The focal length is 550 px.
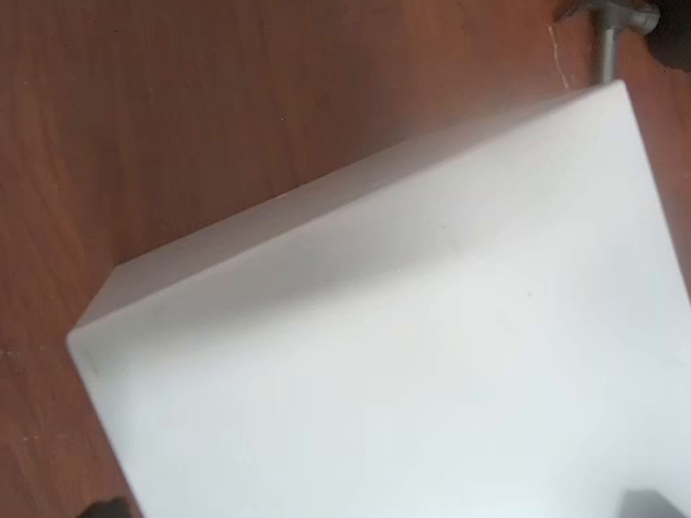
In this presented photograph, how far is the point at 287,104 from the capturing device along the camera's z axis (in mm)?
265

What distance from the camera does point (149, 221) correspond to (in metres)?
0.252

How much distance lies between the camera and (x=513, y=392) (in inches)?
6.02

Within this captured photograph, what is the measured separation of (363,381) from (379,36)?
0.645ft

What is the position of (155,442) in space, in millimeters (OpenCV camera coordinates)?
(-38, 34, 121)

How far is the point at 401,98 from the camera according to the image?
0.932 ft

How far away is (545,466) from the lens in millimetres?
157

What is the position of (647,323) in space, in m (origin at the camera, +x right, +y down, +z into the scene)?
(0.092, 0.018, 0.166)

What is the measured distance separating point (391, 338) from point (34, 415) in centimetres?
18.1

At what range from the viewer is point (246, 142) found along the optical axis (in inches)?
10.28

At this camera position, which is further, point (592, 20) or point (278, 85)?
point (592, 20)

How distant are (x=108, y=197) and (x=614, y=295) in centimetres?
20.4

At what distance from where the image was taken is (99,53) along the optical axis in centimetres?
23.9

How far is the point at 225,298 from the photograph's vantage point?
123 mm

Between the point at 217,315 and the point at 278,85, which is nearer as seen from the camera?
the point at 217,315

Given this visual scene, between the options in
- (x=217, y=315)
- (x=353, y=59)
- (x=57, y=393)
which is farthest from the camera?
(x=353, y=59)

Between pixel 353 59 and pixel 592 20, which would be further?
pixel 592 20

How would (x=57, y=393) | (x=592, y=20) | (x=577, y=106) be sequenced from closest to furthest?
(x=577, y=106) < (x=57, y=393) < (x=592, y=20)

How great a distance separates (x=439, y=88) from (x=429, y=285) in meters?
0.179

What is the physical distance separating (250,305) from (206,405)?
0.021 meters

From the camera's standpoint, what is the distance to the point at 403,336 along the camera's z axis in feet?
0.459

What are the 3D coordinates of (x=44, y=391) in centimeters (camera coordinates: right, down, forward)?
(-12.4, 5.0, 24.6)

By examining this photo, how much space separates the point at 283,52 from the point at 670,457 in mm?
220
